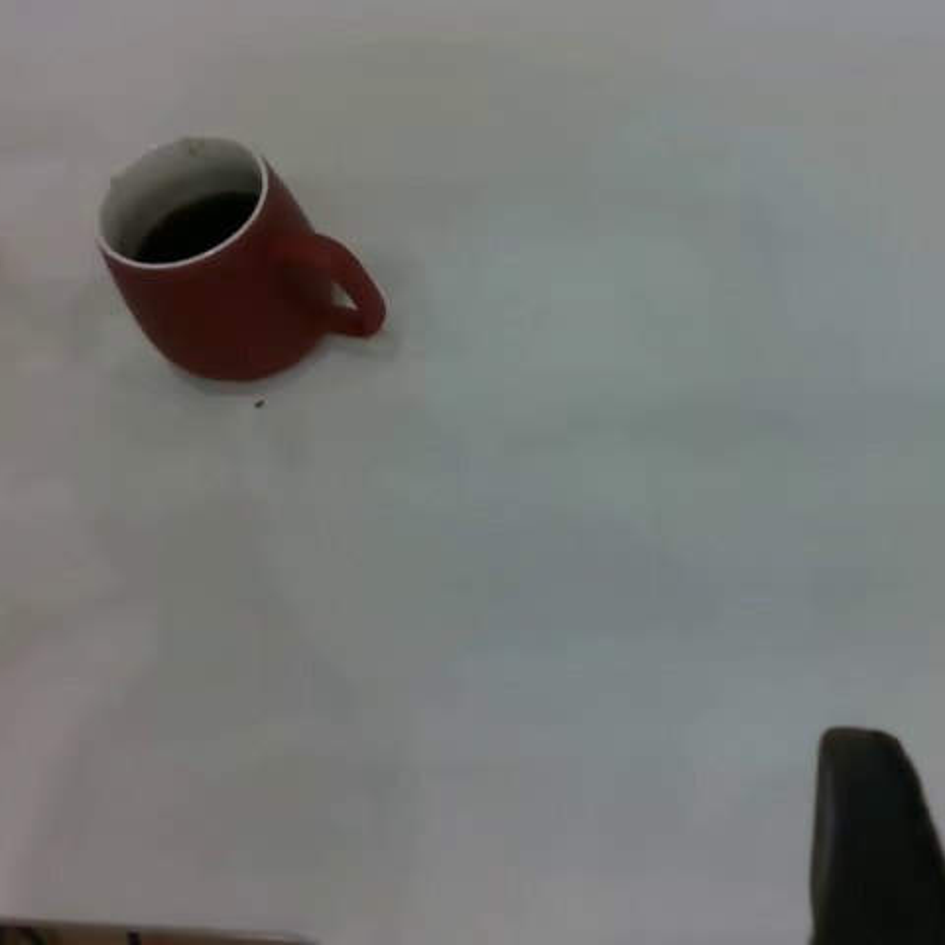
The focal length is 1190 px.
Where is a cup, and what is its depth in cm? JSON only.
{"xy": [211, 298], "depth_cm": 53.6}
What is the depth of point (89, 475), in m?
0.569
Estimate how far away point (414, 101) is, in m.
0.679
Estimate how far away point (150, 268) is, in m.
0.521
